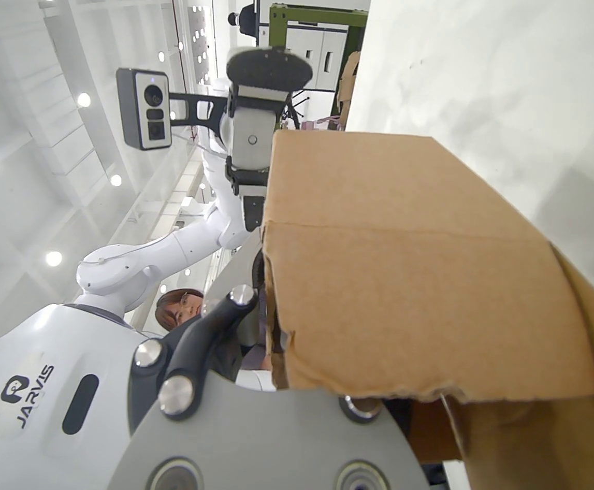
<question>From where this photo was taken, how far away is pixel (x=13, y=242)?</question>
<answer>Pixel (x=13, y=242) sits about 3123 millimeters away.</answer>
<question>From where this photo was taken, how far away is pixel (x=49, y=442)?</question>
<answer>Pixel (x=49, y=442) sits about 252 millimeters away.</answer>
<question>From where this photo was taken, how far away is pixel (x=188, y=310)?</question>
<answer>Pixel (x=188, y=310) sits about 975 millimeters away.</answer>
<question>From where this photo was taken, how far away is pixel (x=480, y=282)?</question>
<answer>Pixel (x=480, y=282) sits about 62 millimeters away.</answer>
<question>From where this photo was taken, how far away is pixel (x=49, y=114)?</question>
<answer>Pixel (x=49, y=114) sits about 3229 millimeters away.</answer>
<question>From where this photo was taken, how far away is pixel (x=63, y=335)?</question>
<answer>Pixel (x=63, y=335) sits about 323 millimeters away.</answer>
